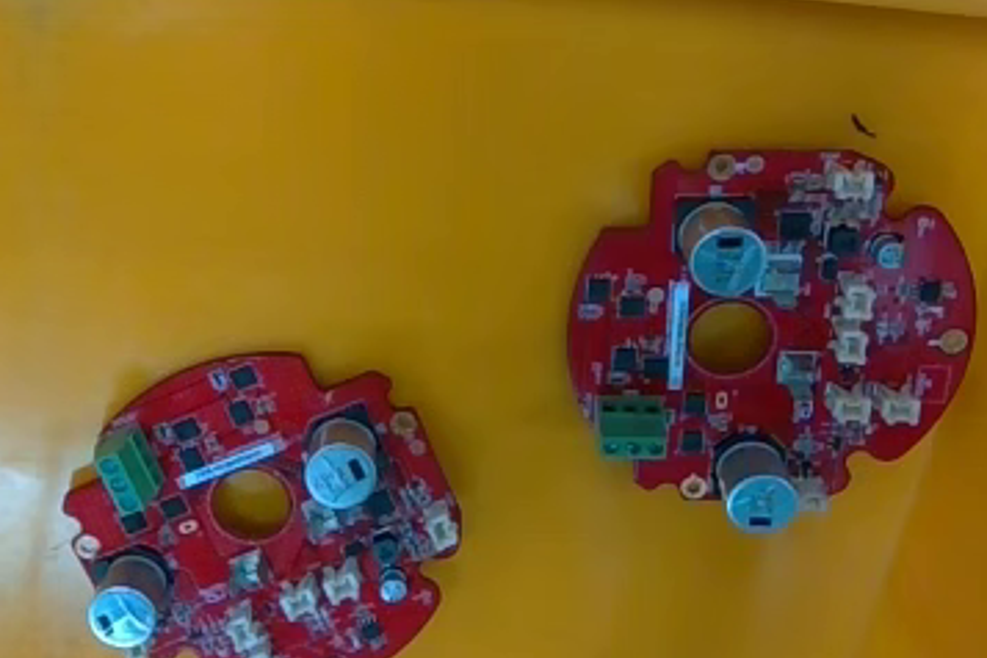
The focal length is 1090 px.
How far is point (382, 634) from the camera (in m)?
0.271
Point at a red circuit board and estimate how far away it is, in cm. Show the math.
Position in the image: (225, 601)
Endpoints: (167, 576), (429, 445)
Size in pixels = sqrt((429 - 167)**2 + (576 - 445)**2) = 293 px
Real size ~ 7.2 cm
Depth = focal length * real size / size in pixels = 1090 * 7.2 / 293 = 26.8 cm
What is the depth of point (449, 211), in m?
0.245
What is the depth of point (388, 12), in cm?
22.8
